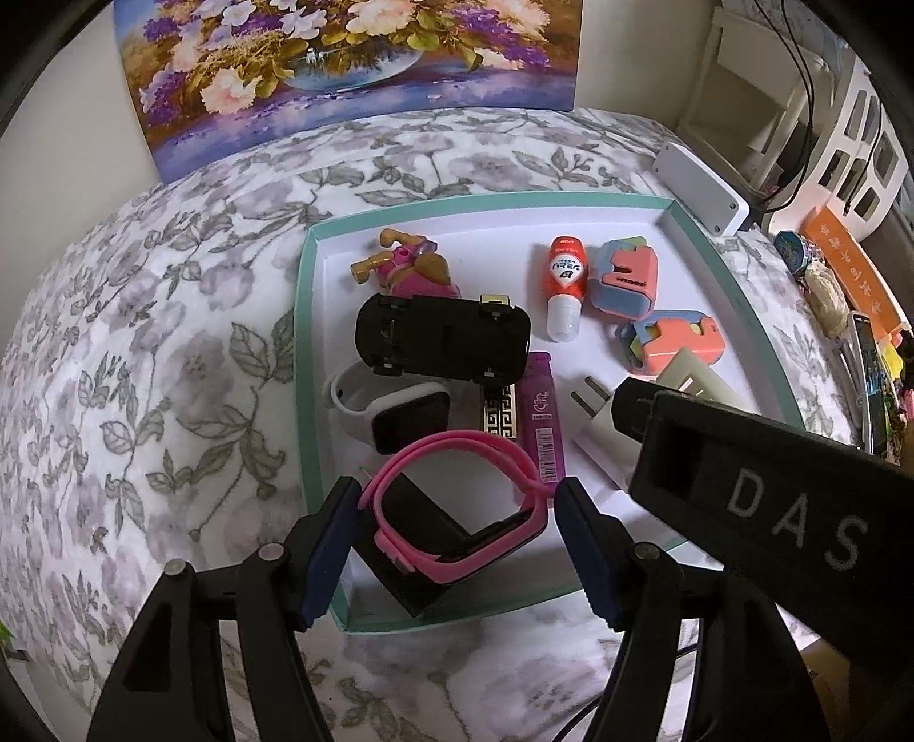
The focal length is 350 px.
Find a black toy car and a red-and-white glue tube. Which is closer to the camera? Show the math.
Black toy car: pixel (441, 336), depth ~ 14.4 cm
Red-and-white glue tube: pixel (565, 280), depth ~ 19.0 cm
Comparison: 14.4 < 19.0
Closer: black toy car
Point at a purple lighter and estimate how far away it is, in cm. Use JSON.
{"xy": [543, 417], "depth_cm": 16.6}
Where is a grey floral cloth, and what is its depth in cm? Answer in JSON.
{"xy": [171, 342], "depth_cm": 20.2}
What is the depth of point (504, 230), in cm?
23.3
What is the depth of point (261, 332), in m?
0.203
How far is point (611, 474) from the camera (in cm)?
15.7
